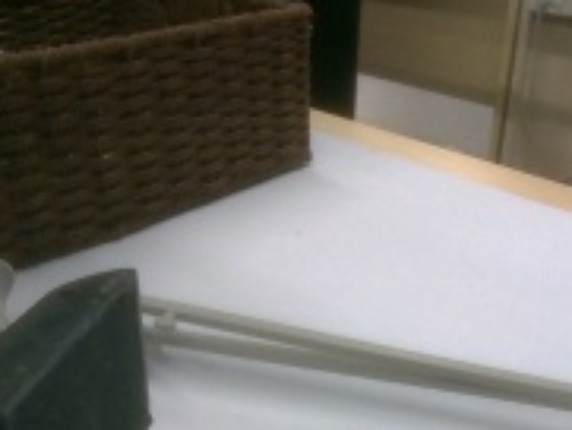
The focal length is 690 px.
Prompt: I'd like the distance from the camera to point (545,45). Report lengths in feet.
Response: about 5.3 ft

Prompt: Is point (402,330) nearer the camera than point (485,226), or is it the reverse?
Response: point (402,330)

Prompt: Give me the range from the camera to point (434,109). Report lengths in feet.
Response: about 6.2 ft

Prompt: Which is farther out, point (494,194) or point (500,11)?
Response: point (500,11)

Prompt: What's the depth to point (513,4)? Report lengths in feet.
Response: about 5.1 ft

